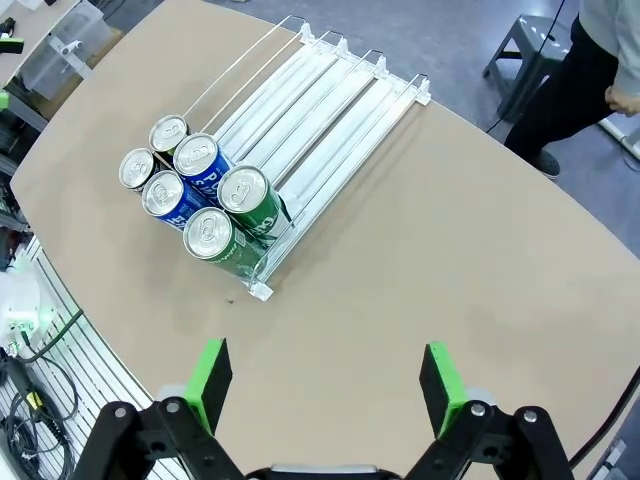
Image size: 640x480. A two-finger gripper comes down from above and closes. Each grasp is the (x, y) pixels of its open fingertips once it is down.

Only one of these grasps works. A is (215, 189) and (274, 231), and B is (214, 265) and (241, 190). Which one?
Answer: A

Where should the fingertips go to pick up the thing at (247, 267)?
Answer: [[216, 201], [286, 182]]

